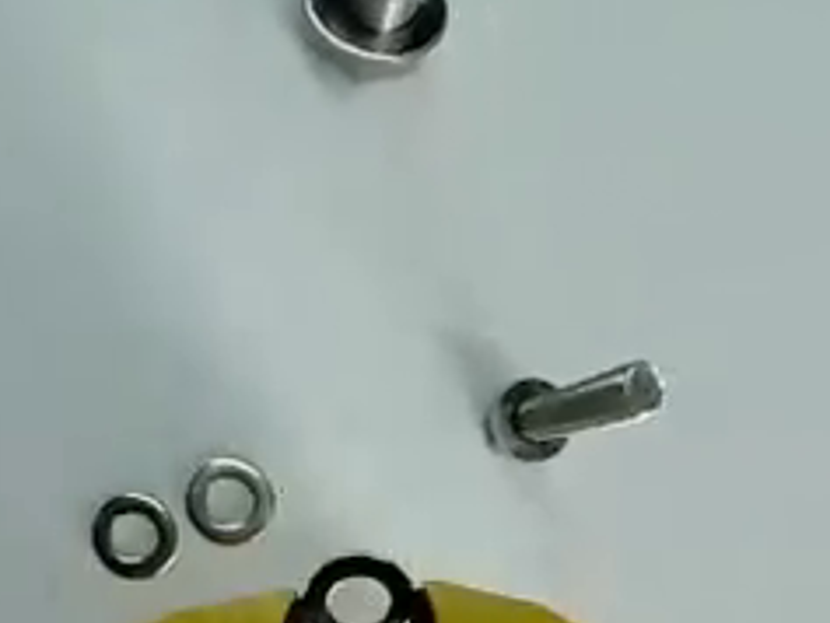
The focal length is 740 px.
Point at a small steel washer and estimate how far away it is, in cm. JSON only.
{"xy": [215, 470], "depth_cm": 15.9}
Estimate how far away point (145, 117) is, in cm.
18.2
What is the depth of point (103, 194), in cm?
17.5
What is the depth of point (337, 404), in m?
0.166
